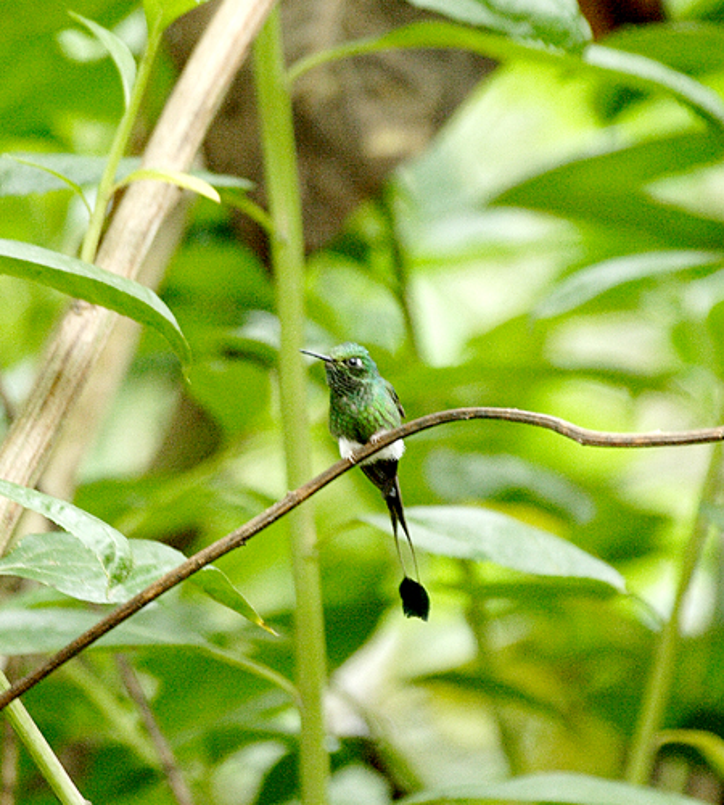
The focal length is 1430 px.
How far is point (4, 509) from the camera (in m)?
0.534
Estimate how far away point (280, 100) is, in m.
0.738
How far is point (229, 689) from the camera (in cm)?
91.5
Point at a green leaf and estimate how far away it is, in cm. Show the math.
Position in the image: (501, 541)
Edge pixels: (366, 519), (623, 580)
Size in pixels = sqrt((623 - 366)^2 + (580 - 519)^2) = 264 px
Physical size: about 12.0 cm
Depth = focal length * physical size / size in pixels = 1430 * 12.0 / 264 = 65.0 cm
